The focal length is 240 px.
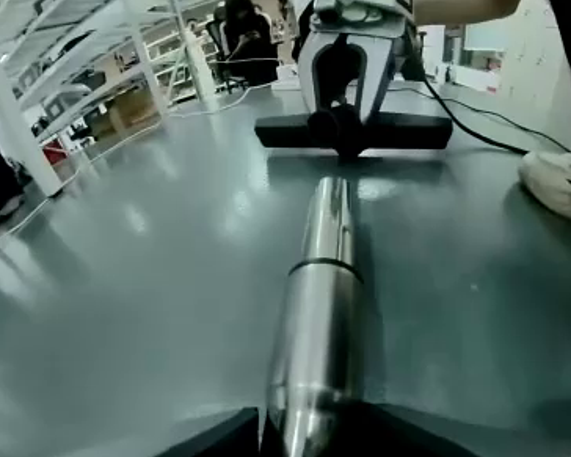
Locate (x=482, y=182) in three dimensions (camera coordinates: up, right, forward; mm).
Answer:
(72, 245, 254)

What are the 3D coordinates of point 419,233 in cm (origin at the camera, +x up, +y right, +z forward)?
(0.0, 11.9, 19.7)

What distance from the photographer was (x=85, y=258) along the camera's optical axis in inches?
10.86

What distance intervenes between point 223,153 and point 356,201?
304 millimetres

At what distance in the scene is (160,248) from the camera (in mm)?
247

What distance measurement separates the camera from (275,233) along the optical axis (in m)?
0.228

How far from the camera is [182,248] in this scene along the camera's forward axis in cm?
23.8

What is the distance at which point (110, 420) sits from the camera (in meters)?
0.105

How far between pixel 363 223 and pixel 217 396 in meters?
0.185

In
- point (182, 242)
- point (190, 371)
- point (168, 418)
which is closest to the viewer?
point (168, 418)

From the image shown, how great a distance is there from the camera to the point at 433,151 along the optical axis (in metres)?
0.335

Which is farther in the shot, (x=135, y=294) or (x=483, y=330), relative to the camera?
(x=135, y=294)

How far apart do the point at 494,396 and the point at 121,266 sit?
1.134ft

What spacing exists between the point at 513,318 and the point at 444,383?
3.14 inches

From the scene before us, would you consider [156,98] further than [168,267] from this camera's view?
Yes

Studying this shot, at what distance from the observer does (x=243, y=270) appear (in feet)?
0.640

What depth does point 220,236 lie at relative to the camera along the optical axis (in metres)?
0.240

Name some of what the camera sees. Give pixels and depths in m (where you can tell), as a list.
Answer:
- floor [109, 338]: 0.161 m
- steel vacuum wand [319, 307]
